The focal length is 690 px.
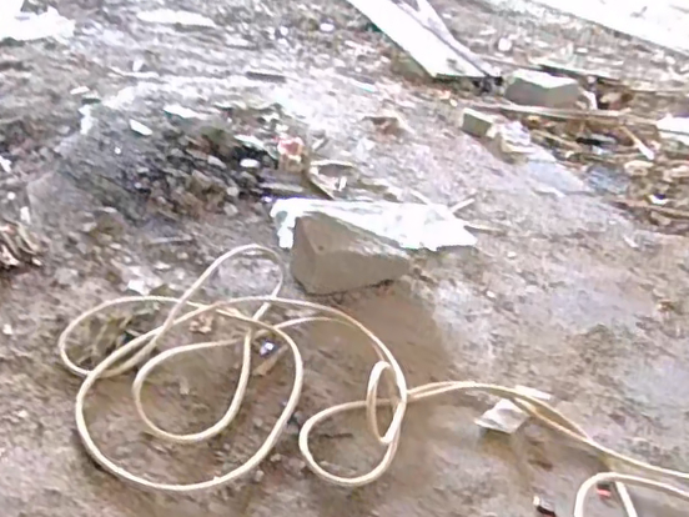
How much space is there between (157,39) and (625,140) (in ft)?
5.176

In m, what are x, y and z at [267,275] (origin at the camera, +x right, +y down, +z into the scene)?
(-0.133, 0.029, 1.198)

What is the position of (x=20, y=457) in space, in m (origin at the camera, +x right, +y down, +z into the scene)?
(-0.377, 0.232, 0.807)

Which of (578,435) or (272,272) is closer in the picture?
(578,435)

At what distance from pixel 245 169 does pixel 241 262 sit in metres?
0.366

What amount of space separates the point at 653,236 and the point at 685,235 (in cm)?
8.6

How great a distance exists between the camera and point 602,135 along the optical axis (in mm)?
2100

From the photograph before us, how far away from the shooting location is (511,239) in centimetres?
143.8

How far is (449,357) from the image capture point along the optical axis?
3.510ft

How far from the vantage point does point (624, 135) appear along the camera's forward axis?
6.953ft

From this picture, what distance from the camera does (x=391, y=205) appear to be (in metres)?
1.476

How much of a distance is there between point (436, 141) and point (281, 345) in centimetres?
102.7

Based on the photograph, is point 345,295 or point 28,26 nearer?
point 345,295

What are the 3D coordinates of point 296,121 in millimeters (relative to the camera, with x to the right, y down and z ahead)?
(-127, -361, 1829)

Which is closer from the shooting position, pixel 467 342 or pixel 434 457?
pixel 434 457

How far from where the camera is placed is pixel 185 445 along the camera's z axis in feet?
2.789

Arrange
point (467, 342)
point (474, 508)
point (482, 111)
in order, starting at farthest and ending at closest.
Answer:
point (482, 111) > point (467, 342) > point (474, 508)

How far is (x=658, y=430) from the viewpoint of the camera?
38.76 inches

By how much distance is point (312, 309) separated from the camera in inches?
43.80

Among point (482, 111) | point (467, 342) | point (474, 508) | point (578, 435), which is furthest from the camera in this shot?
point (482, 111)

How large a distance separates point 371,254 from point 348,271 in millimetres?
47

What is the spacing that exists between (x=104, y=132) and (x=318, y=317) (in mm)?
792

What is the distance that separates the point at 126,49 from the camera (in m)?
2.246
